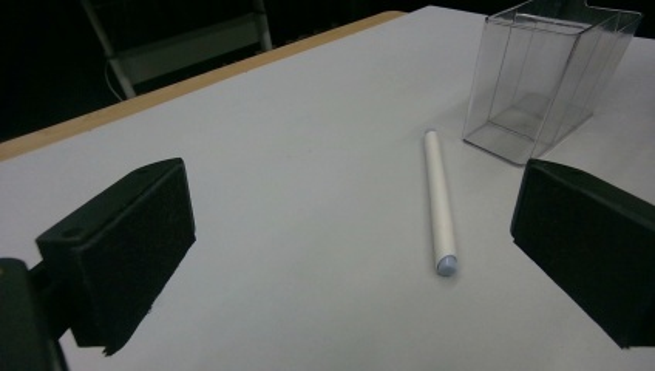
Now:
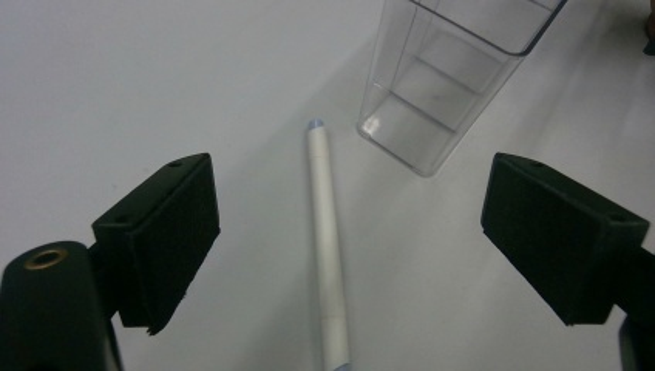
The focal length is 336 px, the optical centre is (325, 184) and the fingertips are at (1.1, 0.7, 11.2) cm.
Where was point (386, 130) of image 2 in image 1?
[487, 141]
